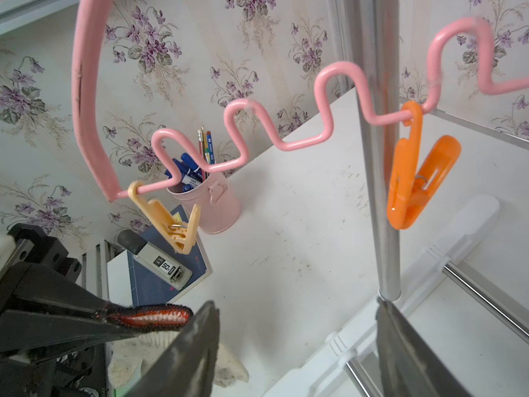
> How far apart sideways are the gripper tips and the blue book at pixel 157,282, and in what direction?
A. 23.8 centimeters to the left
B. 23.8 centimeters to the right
A
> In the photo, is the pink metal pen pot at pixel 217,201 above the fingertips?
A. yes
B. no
A
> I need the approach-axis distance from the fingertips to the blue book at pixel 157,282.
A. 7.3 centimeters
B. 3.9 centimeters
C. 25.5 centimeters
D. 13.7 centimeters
C
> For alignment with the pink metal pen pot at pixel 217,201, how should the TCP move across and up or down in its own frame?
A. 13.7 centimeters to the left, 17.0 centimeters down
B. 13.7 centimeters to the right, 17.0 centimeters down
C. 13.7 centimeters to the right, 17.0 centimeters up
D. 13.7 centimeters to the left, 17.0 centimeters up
A
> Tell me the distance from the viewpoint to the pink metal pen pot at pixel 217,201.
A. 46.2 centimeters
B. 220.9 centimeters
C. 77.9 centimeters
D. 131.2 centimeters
A
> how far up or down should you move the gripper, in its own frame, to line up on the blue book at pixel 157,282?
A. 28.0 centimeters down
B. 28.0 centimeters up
A
